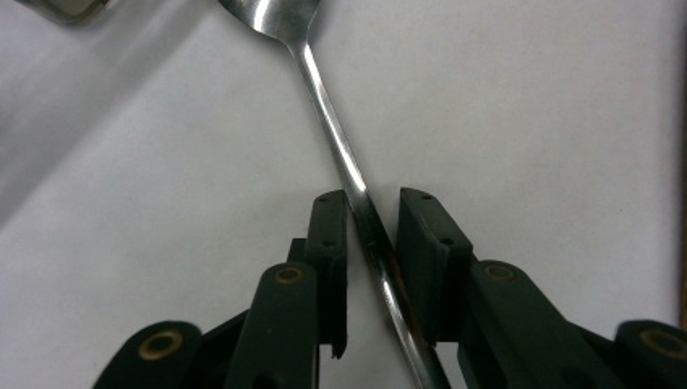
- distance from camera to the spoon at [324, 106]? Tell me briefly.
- Seen from the camera, the spoon at [324, 106] lies at a depth of 108 mm.
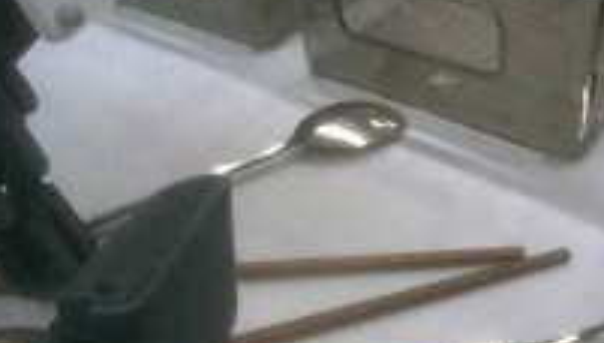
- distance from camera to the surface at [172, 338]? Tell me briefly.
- Seen from the camera, the surface at [172, 338] lies at a depth of 73 mm.
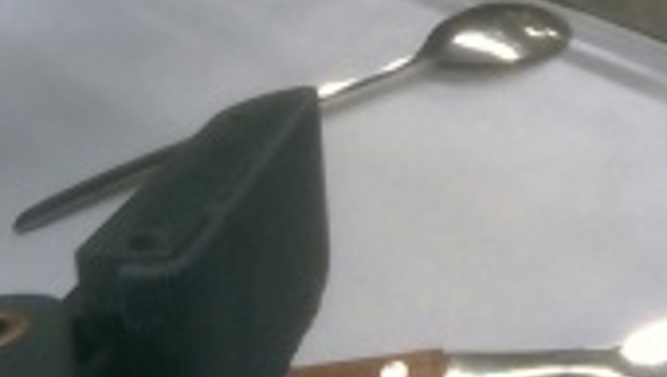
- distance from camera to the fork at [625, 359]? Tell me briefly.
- Seen from the camera, the fork at [625, 359] lies at a depth of 193 mm.
